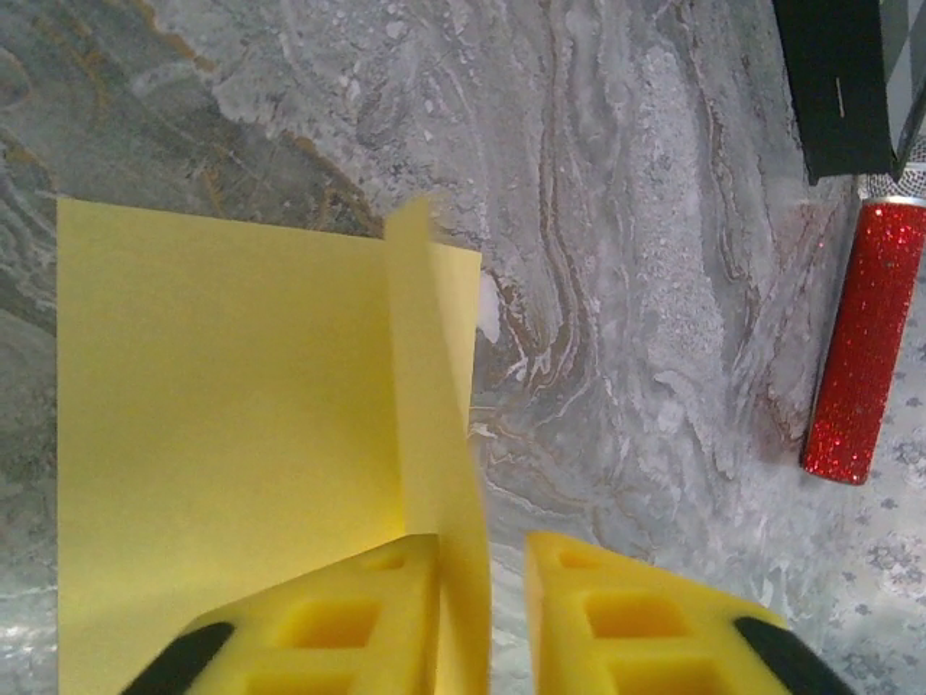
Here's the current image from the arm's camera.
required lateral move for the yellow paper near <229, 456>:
left
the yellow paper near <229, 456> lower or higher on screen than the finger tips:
higher
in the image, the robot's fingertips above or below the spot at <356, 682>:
above
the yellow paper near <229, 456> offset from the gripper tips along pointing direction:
0.025 meters
